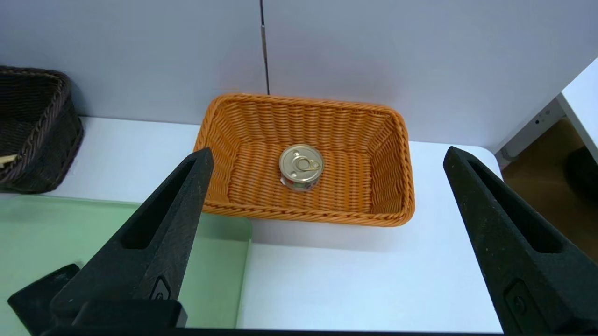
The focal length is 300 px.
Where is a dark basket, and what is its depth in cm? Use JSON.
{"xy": [40, 122], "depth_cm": 40.7}
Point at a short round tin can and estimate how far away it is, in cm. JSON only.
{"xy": [302, 160], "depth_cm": 45.9}
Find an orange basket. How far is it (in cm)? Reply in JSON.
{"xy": [254, 124], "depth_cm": 49.7}
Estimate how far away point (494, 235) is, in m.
0.086
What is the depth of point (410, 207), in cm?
37.9
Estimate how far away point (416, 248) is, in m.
0.441
